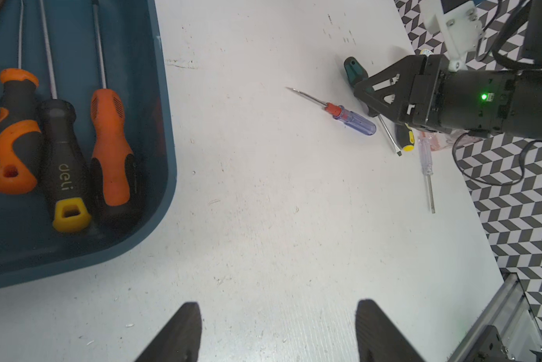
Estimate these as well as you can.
1. If I tell the robot to shift its gripper leftward in the camera frame, will that help it reach the orange-and-black screwdriver at column 15, row 138?
yes
2. Suppose a sheet of paper hides the photo's right half. Would most of the orange-and-black screwdriver at column 15, row 138 be hidden?
no
